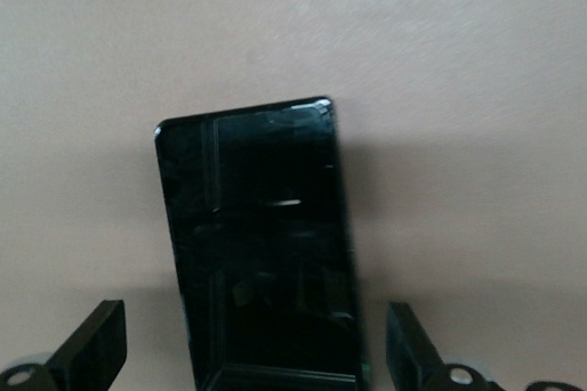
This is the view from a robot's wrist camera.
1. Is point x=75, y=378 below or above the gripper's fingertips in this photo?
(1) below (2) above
1
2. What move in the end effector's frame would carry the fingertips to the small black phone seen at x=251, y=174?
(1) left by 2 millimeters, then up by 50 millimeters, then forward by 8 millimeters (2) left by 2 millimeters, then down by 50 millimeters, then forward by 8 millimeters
1
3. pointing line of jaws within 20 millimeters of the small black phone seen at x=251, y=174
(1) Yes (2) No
2
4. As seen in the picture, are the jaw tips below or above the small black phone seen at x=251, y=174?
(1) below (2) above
1
